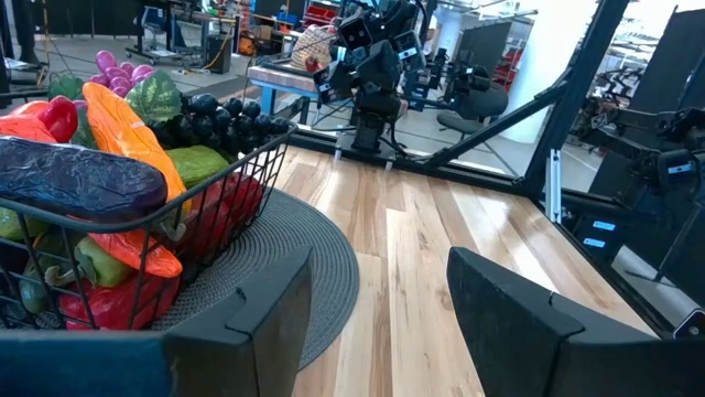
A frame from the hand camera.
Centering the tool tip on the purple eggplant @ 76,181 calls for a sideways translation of 14.7 cm left.
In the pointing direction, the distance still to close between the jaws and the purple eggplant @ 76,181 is 7.0 cm.
